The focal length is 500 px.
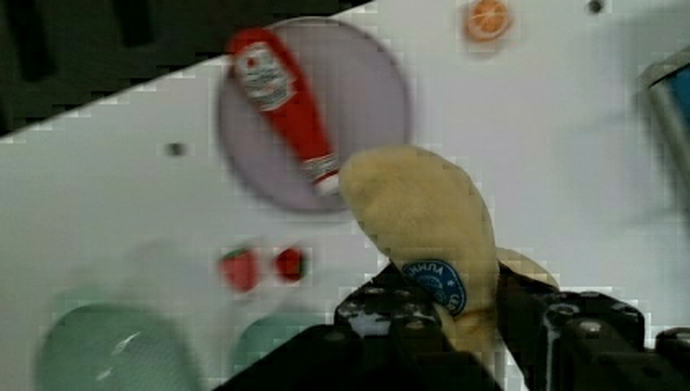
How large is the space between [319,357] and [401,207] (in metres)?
0.072

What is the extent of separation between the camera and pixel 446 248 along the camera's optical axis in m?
0.159

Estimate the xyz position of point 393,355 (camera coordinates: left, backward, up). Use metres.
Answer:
(-0.008, -0.103, -0.034)

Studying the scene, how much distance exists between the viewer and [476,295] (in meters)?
0.157

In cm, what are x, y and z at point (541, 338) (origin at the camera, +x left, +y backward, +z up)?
(-4.9, -13.0, -3.8)

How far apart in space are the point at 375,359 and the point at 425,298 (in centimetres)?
2.8

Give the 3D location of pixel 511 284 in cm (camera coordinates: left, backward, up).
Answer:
(-4.9, -15.5, -2.9)

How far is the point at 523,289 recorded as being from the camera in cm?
14.5

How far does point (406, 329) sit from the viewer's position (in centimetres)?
11.0

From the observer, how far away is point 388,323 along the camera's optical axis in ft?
0.384

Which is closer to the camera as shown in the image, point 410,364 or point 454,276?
point 410,364

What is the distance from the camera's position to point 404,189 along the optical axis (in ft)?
0.532

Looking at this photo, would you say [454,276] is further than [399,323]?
Yes

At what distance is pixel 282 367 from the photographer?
3.74 inches

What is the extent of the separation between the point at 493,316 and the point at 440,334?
0.189ft

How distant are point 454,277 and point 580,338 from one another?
0.164 feet

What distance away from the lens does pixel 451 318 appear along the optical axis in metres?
0.159

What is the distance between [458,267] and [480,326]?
2.0cm

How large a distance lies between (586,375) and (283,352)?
64 mm

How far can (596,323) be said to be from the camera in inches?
4.52
